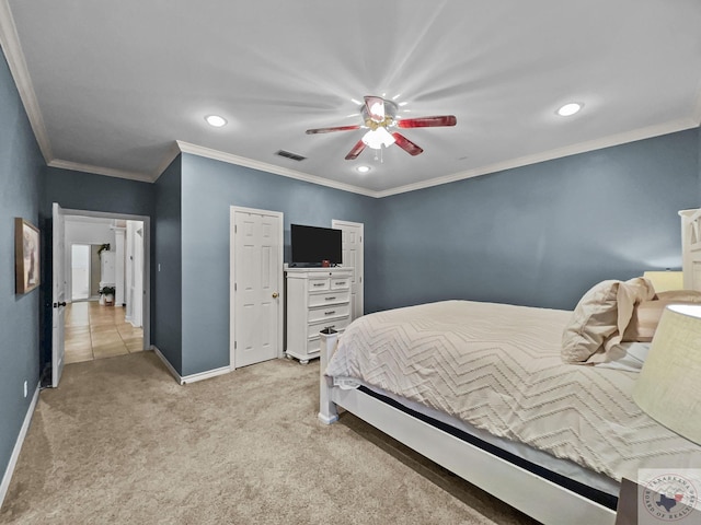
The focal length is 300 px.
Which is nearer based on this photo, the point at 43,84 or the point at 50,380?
the point at 43,84

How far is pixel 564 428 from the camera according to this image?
3.94 feet

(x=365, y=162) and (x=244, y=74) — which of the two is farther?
(x=365, y=162)

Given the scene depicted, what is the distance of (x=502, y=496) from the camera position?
1421 millimetres

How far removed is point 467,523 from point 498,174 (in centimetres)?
371

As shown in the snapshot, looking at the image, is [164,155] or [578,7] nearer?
[578,7]

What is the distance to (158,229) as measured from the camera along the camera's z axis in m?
4.14

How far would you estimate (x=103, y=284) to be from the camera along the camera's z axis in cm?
929

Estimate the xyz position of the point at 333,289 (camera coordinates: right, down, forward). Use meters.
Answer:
(-0.23, 0.37, 4.13)

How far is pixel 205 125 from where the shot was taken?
2.77 metres

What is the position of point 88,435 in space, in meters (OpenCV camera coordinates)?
(-1.98, 1.31, 2.25)

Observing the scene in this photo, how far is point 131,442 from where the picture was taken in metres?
2.16

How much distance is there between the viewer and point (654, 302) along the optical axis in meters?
1.33

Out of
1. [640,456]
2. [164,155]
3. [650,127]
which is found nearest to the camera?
[640,456]

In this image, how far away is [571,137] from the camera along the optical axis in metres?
3.04

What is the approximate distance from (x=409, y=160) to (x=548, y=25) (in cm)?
215

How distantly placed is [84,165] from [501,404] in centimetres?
507

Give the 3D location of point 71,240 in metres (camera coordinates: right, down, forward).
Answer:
(-8.41, -0.68, 9.02)

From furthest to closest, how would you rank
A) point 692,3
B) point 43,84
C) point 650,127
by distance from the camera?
point 650,127 > point 43,84 > point 692,3

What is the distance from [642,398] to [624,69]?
2408 mm

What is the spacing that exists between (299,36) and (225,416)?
2.82 meters

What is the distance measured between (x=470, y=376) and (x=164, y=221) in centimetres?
396

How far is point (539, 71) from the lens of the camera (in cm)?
201
